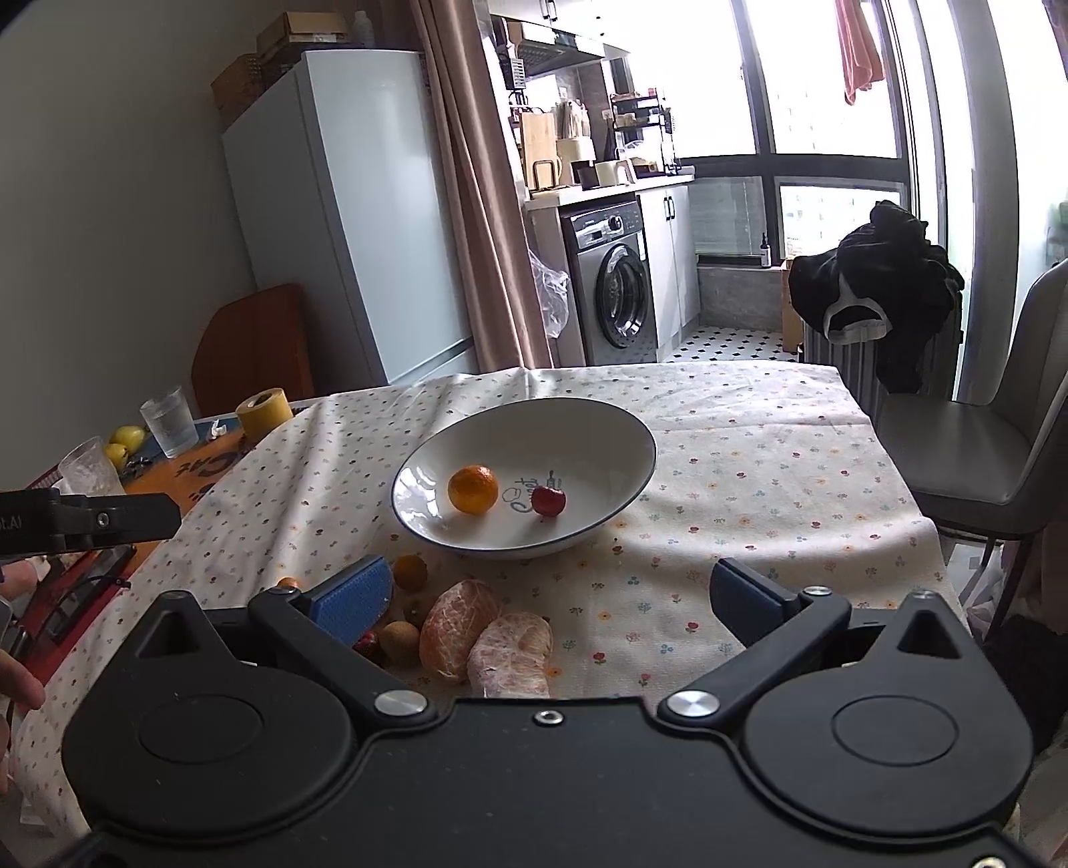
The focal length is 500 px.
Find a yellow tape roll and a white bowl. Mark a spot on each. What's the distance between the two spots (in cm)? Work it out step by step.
Yellow tape roll: at (265, 411), depth ≈ 61.4 cm
White bowl: at (599, 450), depth ≈ 41.9 cm
Difference across the image ≈ 43.9 cm
Depth difference = 61.4 - 41.9 = 19.5 cm
Total distance = √(difference across the image² + depth difference²) = √(43.9² + 19.5²) = 48.0 cm
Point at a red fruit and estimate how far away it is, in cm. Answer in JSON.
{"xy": [547, 501], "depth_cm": 36.0}
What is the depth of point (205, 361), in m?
1.175
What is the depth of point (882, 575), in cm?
25.2
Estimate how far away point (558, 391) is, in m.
0.576
